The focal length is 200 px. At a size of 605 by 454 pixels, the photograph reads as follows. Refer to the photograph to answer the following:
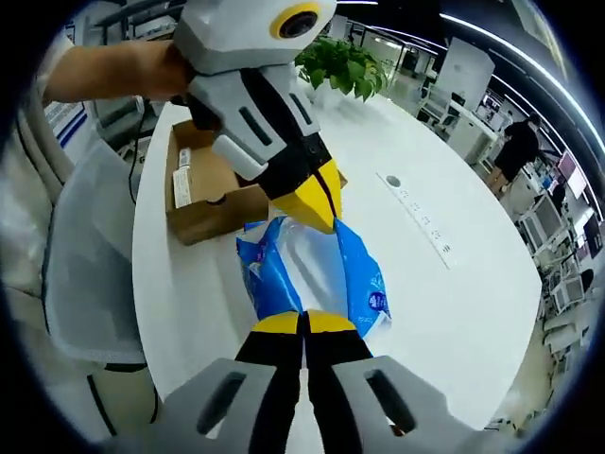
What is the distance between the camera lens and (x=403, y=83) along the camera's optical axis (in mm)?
3713

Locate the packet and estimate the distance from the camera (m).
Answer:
(312, 270), 0.143 m

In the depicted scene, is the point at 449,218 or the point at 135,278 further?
the point at 449,218

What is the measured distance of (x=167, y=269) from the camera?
26.5 cm

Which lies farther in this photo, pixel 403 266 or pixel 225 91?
pixel 403 266

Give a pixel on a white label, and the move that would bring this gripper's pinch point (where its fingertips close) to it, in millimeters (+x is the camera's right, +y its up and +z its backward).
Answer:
[181, 184], offset (-215, 120, -158)

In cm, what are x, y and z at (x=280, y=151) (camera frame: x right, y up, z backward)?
(-1.3, 4.0, -10.5)

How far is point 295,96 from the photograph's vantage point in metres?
0.119

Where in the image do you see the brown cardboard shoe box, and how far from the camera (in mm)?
[204,184], 374 mm

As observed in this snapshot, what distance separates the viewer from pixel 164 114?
1.896 feet

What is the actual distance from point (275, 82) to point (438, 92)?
3441 millimetres

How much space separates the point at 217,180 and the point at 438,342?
0.531 metres

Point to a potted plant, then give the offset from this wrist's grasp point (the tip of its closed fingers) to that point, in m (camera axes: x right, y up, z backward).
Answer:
[345,66], offset (0.130, 0.580, -0.375)

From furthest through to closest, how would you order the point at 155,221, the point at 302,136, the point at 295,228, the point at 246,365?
the point at 155,221
the point at 295,228
the point at 302,136
the point at 246,365

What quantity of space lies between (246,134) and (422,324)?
0.359 m

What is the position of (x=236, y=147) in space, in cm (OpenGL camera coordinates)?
(-3.3, 3.8, -9.1)

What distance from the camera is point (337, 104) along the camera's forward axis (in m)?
0.687

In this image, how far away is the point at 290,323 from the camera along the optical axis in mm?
91

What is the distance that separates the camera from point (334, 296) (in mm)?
132

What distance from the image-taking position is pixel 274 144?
103 millimetres

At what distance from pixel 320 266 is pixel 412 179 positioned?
1.554ft
